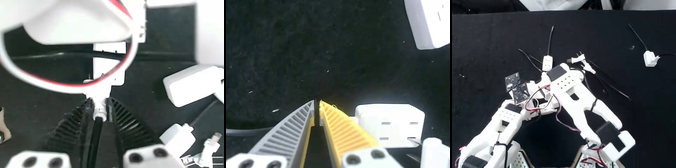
[request] what depth is the point at column 379, row 36 at
Round it.
[reply] 12 cm
[request] For the log: distance between the black table seen at column 279, row 52 and the point at column 405, row 55? Round it.
[reply] 9 cm
[request] Calculate the distance from the point at column 366, row 27 to the point at column 432, row 27. Round it.
[reply] 4 cm
[request] Estimate the distance that separates the point at column 379, row 36 and the point at column 316, row 161. Round it.
[reply] 11 cm
[request] If you measured straight from the point at column 448, row 68 to the point at column 441, row 122 with a ruler, what would you get? Round it.
[reply] 5 cm
